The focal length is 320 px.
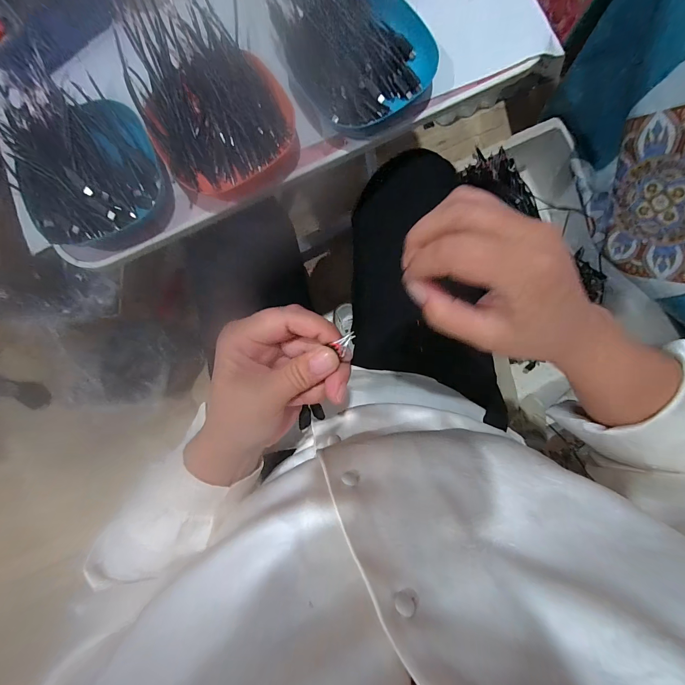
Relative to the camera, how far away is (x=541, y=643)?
5.61 inches

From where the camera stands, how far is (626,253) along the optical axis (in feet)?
2.038

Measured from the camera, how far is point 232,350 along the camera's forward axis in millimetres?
195

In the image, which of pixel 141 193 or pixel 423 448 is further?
pixel 141 193

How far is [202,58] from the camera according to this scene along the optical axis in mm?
319

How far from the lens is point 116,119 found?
333 mm

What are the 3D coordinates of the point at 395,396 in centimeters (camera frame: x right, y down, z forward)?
(5.7, 5.8, 34.5)

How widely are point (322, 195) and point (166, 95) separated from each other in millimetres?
546

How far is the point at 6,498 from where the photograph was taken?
3.415 ft

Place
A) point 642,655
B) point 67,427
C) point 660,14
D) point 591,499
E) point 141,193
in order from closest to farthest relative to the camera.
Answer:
point 642,655 → point 591,499 → point 141,193 → point 660,14 → point 67,427

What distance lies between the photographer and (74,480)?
1.138 m

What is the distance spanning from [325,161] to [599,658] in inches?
16.25

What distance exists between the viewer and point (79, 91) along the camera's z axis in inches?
12.73

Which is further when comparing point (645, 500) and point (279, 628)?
point (645, 500)

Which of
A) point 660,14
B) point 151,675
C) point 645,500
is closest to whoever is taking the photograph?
point 151,675

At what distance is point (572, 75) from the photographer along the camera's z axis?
0.609 meters

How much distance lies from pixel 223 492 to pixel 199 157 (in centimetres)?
32.9

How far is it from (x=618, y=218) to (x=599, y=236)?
7.8cm

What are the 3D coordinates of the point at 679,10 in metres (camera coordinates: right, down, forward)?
(0.451, -0.444, 0.429)

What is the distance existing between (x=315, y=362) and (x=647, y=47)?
719 millimetres

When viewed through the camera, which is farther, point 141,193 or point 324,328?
point 141,193

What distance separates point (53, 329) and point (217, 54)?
504 millimetres

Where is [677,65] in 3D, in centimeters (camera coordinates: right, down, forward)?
(46.9, -38.9, 44.9)
